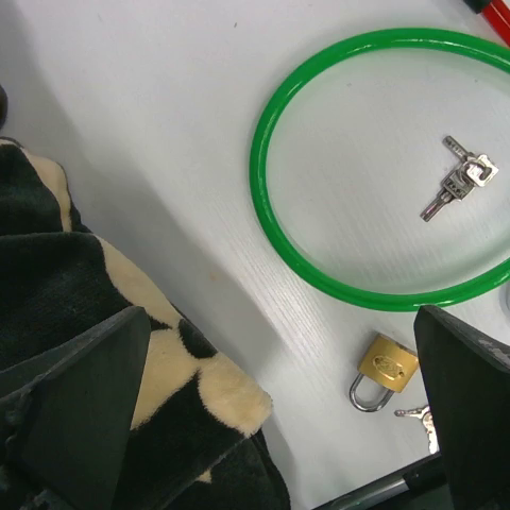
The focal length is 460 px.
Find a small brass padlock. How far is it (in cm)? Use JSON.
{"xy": [388, 366], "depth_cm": 33.1}
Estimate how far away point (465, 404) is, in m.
0.107
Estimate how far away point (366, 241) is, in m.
0.328
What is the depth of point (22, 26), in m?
0.324
